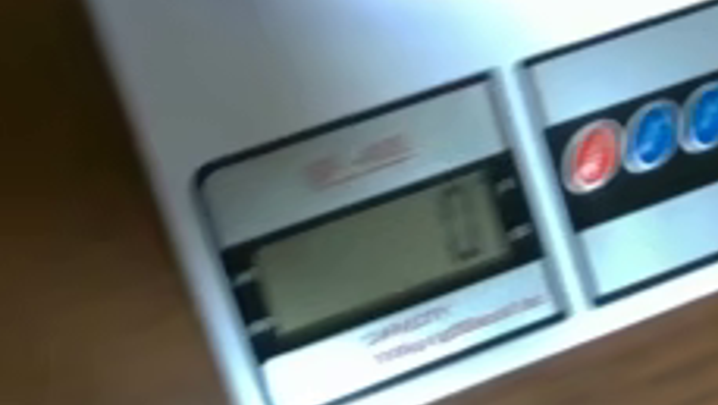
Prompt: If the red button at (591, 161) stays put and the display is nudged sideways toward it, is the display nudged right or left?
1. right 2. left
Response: 1

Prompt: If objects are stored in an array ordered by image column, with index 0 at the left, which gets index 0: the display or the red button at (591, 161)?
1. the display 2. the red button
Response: 1

